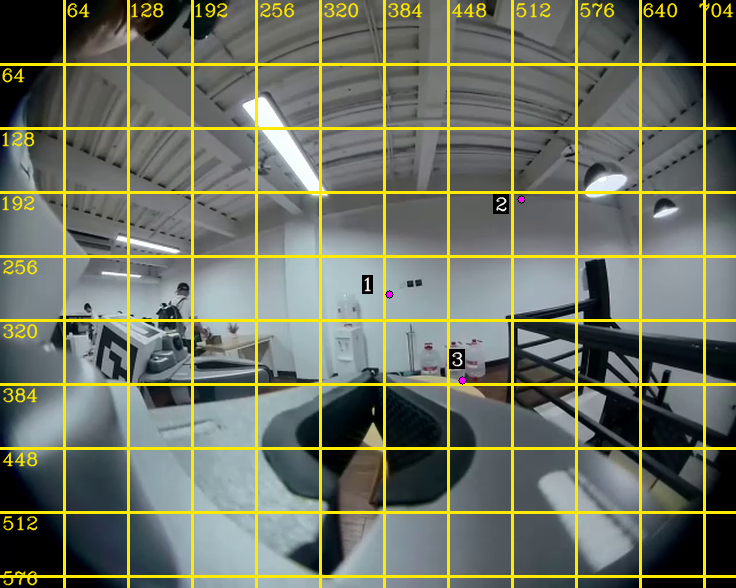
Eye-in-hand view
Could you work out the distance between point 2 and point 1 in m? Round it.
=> About 2.6 m.
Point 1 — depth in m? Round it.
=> I'd say 2.3 m.
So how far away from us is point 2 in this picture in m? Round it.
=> Maybe 2.0 m.
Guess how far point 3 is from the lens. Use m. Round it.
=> The camera is 1.9 m from point 3.
